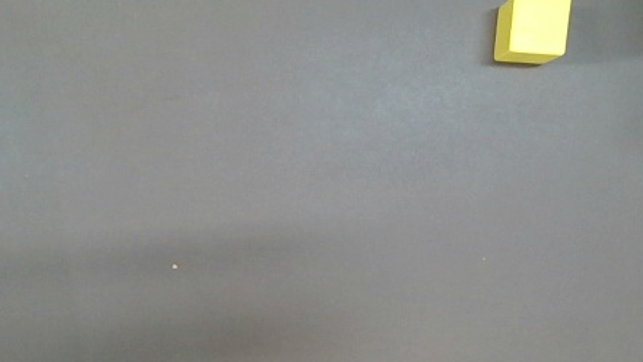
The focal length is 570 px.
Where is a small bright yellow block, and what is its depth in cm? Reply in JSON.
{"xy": [534, 19], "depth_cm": 48.6}
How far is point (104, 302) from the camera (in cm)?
57.8
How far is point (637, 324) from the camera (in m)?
0.572
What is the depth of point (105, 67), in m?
0.539
